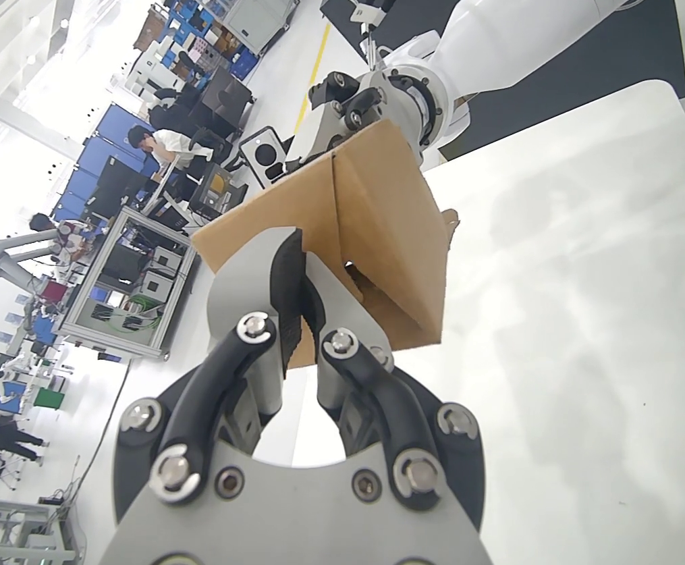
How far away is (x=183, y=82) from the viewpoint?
389.4 centimetres

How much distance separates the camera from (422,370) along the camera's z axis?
1.664 ft

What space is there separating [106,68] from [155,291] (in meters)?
6.67

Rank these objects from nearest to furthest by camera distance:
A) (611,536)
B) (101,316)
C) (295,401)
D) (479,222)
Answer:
(611,536), (479,222), (295,401), (101,316)

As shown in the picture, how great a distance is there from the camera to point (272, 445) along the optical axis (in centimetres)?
163.8

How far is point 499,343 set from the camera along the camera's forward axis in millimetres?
451

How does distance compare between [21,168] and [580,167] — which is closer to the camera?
[580,167]

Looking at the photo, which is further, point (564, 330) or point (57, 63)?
point (57, 63)

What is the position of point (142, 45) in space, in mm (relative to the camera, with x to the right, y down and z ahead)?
(-4227, -5055, 5822)

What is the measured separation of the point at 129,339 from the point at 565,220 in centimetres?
311.1

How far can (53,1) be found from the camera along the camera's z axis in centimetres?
505.0

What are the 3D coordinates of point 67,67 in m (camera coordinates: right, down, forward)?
(-5.833, -4.584, 5.571)

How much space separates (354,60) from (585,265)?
2.91m

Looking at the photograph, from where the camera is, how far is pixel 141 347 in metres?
2.63

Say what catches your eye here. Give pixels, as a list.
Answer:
- carton (378, 202)

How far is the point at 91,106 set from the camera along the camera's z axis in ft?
19.34

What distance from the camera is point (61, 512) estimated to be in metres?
2.98

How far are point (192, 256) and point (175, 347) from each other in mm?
905
